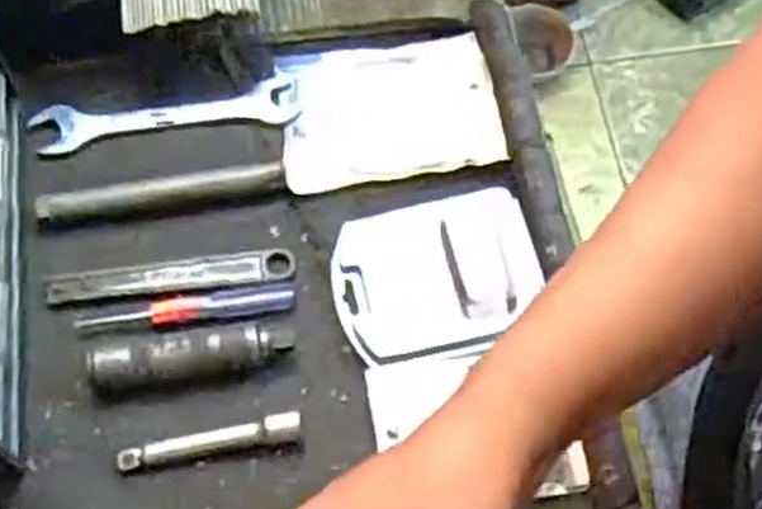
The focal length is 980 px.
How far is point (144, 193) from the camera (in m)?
0.703
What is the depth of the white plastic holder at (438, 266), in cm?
67.9
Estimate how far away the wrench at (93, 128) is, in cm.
75.3
